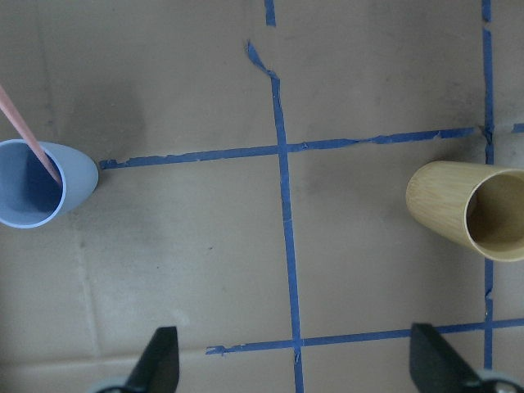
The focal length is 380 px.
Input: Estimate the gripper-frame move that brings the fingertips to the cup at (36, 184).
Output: 25.2 centimeters left, 4.9 centimeters up, 24.4 centimeters forward
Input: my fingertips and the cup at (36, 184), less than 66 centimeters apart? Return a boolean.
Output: True
